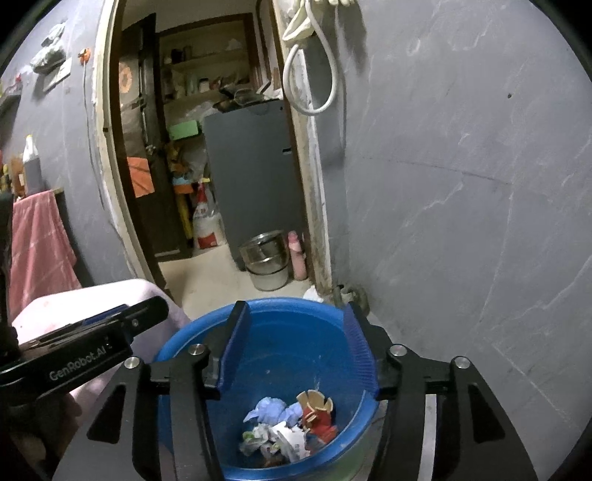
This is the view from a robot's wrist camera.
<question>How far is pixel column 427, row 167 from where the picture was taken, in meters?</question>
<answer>Estimated at 0.398 m.</answer>
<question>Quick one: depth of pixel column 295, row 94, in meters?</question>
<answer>I'd estimate 0.652 m.</answer>
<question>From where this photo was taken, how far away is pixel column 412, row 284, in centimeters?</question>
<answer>54.7 cm from the camera.</answer>
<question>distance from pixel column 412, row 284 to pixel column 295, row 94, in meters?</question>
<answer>About 0.705 m apart.</answer>
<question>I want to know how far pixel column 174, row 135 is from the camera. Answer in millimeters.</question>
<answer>It's about 1469 mm away.</answer>
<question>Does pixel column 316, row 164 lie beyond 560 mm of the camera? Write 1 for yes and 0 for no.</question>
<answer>1</answer>
